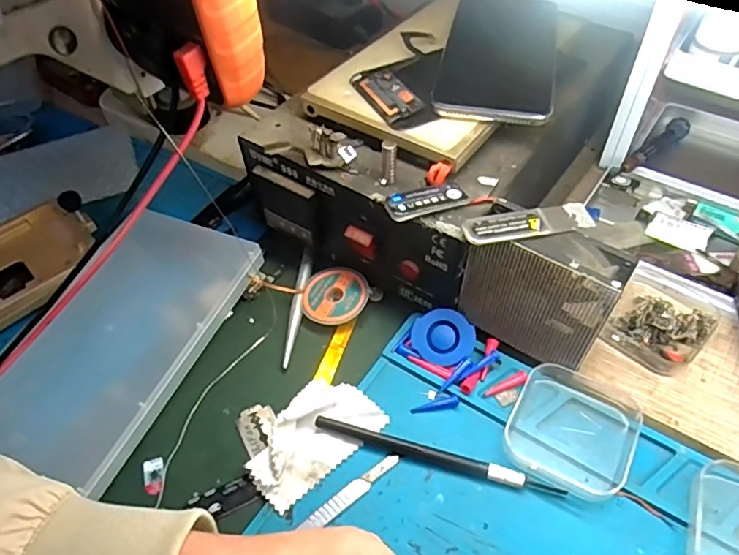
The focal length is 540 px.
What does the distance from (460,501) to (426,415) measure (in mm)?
52

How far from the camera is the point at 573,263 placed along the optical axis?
0.883 ft

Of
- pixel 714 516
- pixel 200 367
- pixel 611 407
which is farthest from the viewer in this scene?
pixel 200 367

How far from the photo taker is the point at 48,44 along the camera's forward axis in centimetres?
33.3

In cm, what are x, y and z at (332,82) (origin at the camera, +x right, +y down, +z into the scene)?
(-2.3, -12.2, 34.7)

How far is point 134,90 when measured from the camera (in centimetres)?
39.6

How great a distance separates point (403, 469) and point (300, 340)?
4.23 inches

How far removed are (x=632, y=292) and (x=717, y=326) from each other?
5.4cm

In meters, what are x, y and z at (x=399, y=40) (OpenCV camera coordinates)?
(0.019, -0.153, 0.359)

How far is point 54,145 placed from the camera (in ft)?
1.540

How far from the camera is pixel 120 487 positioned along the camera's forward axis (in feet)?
0.966

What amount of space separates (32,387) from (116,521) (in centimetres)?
12.9

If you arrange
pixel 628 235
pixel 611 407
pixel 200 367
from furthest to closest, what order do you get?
pixel 628 235 > pixel 200 367 > pixel 611 407

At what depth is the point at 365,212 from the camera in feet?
1.061

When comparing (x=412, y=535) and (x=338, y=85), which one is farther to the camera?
(x=338, y=85)

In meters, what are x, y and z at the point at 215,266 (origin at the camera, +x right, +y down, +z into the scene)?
(-0.099, -0.007, 0.353)

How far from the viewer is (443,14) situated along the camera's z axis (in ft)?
1.294

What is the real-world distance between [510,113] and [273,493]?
24.7cm

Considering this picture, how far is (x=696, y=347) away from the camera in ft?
1.093

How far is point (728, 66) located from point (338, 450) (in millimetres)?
352

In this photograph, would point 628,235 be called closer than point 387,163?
No

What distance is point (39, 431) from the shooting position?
0.979ft

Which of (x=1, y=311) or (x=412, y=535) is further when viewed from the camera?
(x=1, y=311)
